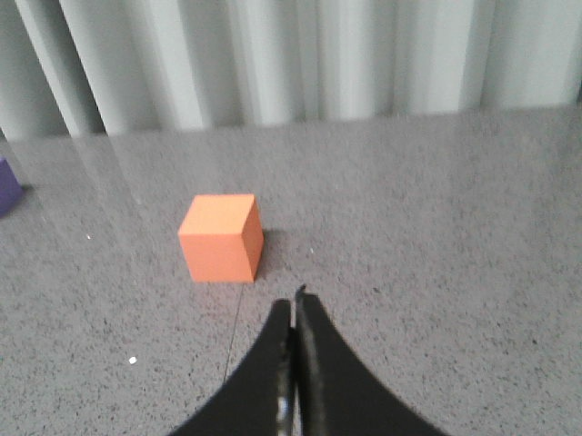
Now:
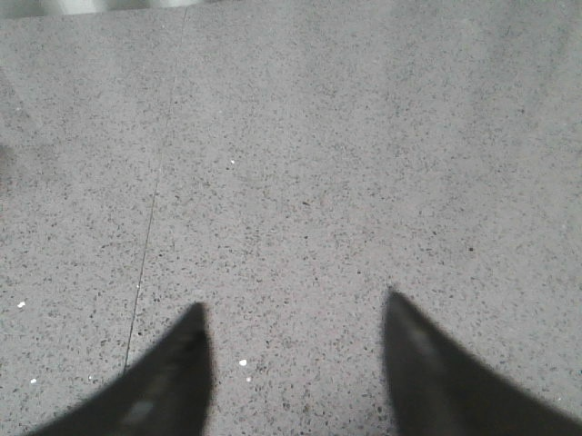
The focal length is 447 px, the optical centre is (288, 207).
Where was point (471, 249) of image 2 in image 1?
[534, 341]
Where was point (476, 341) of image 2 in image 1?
[539, 427]
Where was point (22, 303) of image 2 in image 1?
[133, 359]
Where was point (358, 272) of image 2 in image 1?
[425, 354]
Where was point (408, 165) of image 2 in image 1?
[473, 262]
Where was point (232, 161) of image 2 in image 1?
[311, 250]
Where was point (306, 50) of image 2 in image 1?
[377, 160]
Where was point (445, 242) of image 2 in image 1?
[508, 333]
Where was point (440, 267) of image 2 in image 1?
[504, 356]
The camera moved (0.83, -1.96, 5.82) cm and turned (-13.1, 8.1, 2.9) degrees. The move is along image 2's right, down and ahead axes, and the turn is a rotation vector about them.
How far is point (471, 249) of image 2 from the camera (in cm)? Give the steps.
Same point in image 1: (534, 341)
Lens distortion: small
Without the rotation = (534, 341) rotated by (13.1, -8.1, -2.9) degrees = (453, 220)
Shift in y = 220 - 249 = -29 px
Pixels from centre = 220 - 207 = 13 px
Depth = (focal length · move down - pixels from centre · move ahead) / shift = (447 · (-1.96) - 13 · 5.82) / (-29) = (-876.12 - 75.66) / (-29) = -951.78 / (-29) = 32.8 cm
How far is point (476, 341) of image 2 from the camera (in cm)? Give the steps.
Same point in image 1: (539, 427)
Lens distortion: small
Without the rotation = (539, 427) rotated by (13.1, -8.1, -2.9) degrees = (453, 292)
Shift in y = 292 - 341 = -49 px
Pixels from centre = 292 - 207 = 85 px
Depth = (focal length · move down - pixels from centre · move ahead) / shift = (447 · (-1.96) - 85 · 5.82) / (-49) = (-876.12 - 494.7) / (-49) = -1370.82 / (-49) = 28.0 cm
